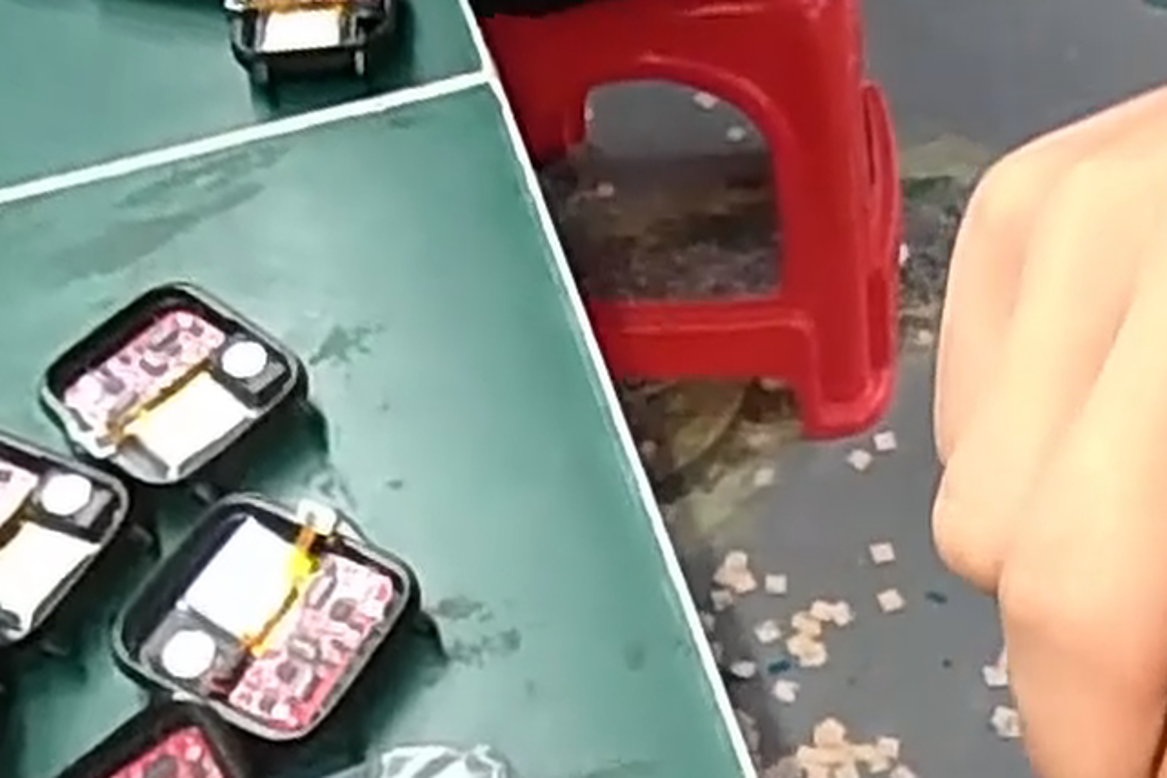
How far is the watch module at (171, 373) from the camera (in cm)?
27.5
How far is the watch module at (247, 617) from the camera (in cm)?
24.5
